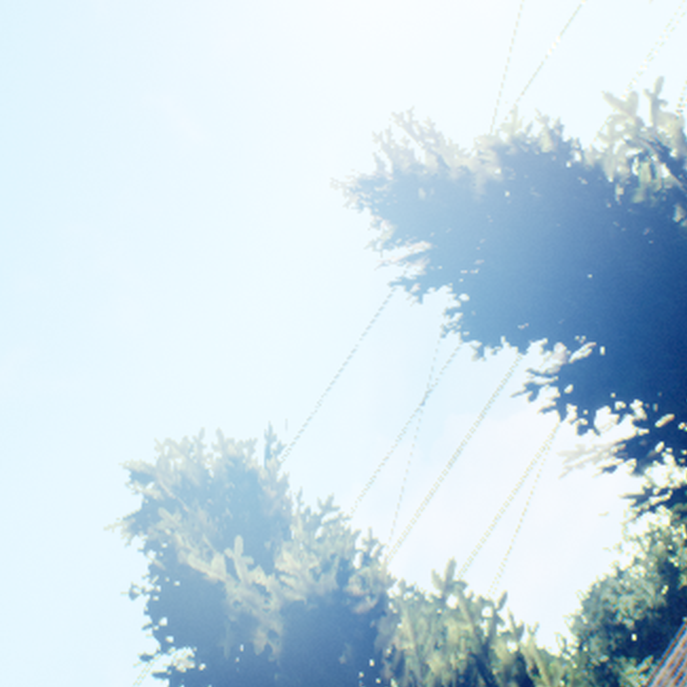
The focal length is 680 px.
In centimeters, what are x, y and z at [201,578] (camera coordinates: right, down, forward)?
(-152, 239, 731)

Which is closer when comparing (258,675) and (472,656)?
(472,656)

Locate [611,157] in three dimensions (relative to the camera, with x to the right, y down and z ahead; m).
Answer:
(2.72, -1.96, 7.14)

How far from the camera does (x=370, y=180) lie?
30.5ft

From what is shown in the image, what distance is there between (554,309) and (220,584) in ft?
15.4

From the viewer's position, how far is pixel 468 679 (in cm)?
703

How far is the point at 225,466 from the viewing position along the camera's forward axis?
8.79 m

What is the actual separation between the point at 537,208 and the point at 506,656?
189 inches

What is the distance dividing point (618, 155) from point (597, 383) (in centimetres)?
235

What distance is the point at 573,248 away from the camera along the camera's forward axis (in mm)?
6973

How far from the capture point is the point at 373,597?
324 inches

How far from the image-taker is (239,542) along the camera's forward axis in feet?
23.5

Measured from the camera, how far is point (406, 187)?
8.72m

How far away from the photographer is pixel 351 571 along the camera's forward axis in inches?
317

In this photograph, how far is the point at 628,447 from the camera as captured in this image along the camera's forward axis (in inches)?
290

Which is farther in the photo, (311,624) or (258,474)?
(258,474)

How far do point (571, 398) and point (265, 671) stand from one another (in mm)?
4457

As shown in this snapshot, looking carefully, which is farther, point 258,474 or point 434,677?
point 258,474

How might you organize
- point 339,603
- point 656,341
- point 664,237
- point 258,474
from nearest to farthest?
point 664,237 < point 656,341 < point 339,603 < point 258,474

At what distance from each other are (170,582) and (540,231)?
569cm

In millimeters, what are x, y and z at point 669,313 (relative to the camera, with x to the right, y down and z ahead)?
(2821, -319, 6368)

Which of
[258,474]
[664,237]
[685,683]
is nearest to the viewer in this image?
[664,237]

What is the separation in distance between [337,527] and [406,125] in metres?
5.37
